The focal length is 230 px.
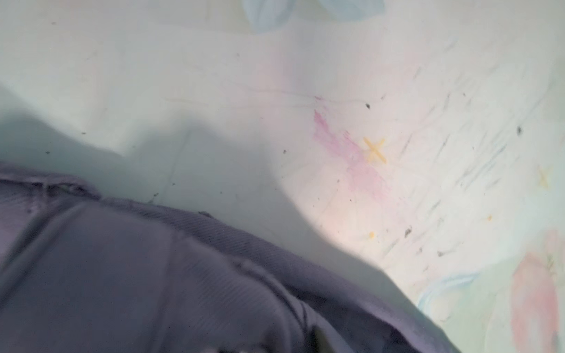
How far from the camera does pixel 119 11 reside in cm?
10.8

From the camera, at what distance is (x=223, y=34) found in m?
0.12

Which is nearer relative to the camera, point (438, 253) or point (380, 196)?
point (380, 196)

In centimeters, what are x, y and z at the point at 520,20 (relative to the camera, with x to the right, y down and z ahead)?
(18.4, -11.2, 20.3)

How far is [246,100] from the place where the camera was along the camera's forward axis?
0.425 ft

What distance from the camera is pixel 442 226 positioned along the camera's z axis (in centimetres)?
19.1

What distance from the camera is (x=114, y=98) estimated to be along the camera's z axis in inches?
4.25

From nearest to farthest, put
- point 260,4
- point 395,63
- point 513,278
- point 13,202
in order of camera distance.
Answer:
point 13,202
point 260,4
point 395,63
point 513,278

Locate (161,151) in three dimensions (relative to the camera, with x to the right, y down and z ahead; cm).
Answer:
(-6.0, -1.1, 11.6)

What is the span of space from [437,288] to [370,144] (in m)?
0.14

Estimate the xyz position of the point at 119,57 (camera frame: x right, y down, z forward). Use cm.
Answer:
(-7.4, -5.0, 10.8)

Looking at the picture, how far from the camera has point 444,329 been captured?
20.4 centimetres

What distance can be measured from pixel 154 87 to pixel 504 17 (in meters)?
0.25

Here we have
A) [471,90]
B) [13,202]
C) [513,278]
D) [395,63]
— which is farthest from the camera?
[513,278]

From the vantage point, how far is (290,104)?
139mm

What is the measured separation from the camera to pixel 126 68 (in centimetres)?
11.0

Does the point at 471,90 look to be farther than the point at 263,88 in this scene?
Yes

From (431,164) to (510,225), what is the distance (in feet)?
0.40

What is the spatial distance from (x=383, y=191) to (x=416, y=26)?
102 millimetres

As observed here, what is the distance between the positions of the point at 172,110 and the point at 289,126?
6.3 cm

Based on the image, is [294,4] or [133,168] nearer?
[133,168]

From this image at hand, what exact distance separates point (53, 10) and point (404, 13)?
0.18 m

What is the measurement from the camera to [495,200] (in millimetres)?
213
